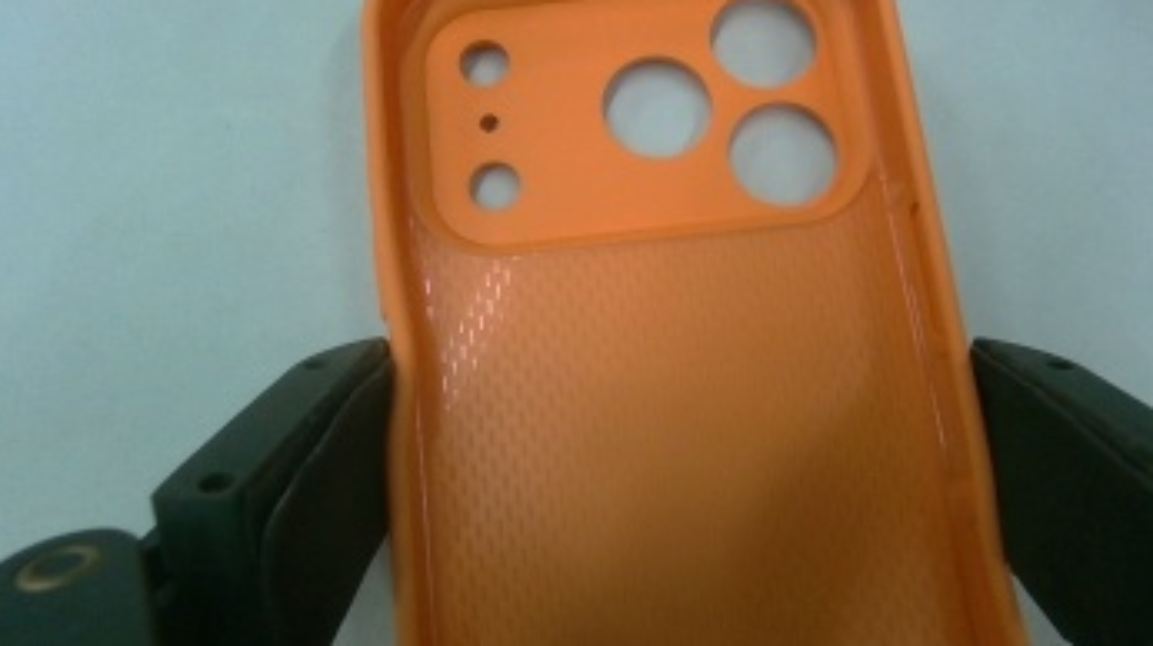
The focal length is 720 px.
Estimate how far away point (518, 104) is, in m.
0.097
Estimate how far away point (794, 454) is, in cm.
8.8
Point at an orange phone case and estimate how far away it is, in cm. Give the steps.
Location: (698, 531)
Edge pixels: (395, 356), (957, 323)
Apparent span = √((957 − 395)² + (356 − 323)²) = 563 px
Actual span ≈ 6.6 cm
Depth = focal length × actual span / apparent span = 720 × 6.6 / 563 = 8.4 cm
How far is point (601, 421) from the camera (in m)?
0.089
